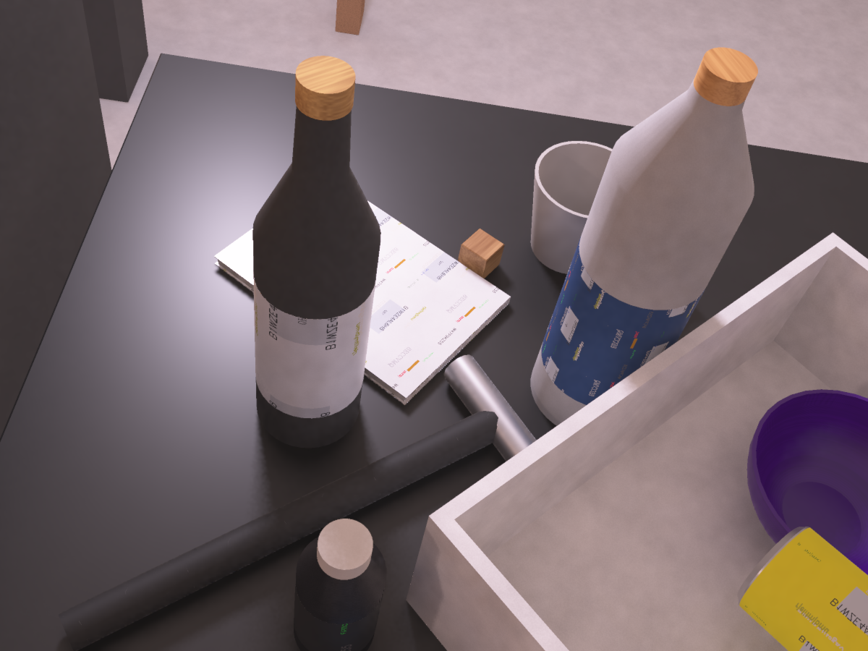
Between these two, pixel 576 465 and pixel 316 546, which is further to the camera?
pixel 576 465

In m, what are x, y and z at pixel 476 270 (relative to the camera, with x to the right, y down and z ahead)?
(0.035, -0.046, 0.818)

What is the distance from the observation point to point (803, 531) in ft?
1.95

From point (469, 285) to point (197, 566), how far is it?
1.051 ft

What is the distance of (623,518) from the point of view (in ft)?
2.29

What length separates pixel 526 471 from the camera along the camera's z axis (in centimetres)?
58.1

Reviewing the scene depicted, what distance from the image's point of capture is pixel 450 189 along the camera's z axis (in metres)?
0.89

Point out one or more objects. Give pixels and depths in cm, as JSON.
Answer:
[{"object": "hammer", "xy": [308, 511], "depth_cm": 64.4}]

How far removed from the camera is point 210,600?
624 mm

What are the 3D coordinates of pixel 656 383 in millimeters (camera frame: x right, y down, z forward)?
(147, 38, 647)

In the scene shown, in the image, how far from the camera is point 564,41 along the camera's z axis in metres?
2.63

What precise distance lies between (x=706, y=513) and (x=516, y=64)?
2.01 meters

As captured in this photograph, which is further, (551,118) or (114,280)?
(551,118)

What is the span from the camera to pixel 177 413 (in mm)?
706

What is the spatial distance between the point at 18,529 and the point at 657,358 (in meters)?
0.43

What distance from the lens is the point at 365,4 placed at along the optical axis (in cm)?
262.1

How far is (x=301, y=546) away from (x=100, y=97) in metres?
1.86

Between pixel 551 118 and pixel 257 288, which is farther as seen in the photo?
pixel 551 118
